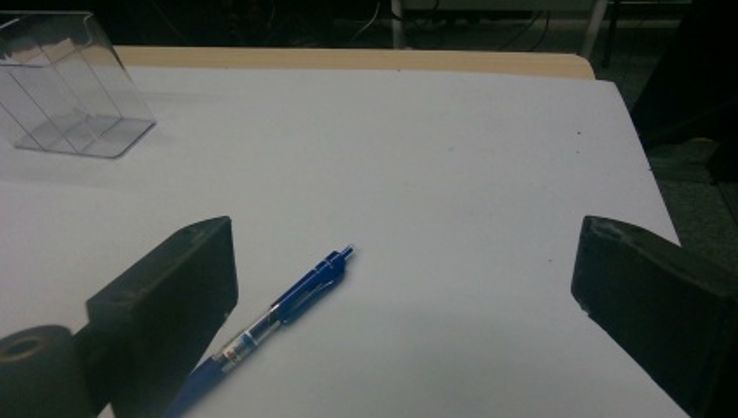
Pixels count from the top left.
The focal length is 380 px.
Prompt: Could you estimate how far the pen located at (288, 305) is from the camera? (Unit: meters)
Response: Maybe 0.205 m.

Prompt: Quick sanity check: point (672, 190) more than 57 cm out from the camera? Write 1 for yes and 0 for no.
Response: 1

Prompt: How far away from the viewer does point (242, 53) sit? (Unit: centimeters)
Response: That's 50.3 cm.

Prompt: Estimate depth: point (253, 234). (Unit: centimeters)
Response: Roughly 25.4 cm from the viewpoint.

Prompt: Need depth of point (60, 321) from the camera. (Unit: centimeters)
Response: I'd say 22.0 cm.

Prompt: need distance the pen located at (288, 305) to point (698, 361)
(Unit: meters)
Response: Looks like 0.176 m.

